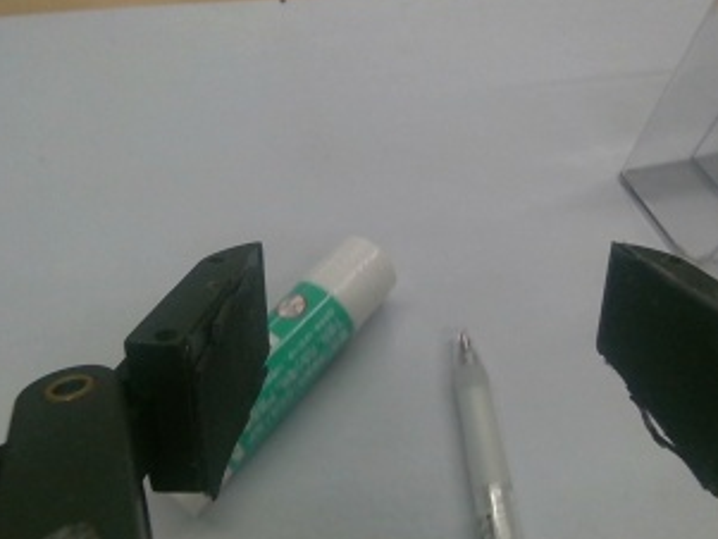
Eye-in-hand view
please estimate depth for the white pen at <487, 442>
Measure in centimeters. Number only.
15.9
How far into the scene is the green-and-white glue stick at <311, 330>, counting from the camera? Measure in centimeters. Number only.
16.0
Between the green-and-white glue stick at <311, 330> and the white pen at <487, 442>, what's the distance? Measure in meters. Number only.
0.065
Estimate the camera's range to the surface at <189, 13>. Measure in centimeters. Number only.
31.9
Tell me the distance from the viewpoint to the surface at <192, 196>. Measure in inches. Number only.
8.9
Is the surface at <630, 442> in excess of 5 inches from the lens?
Yes
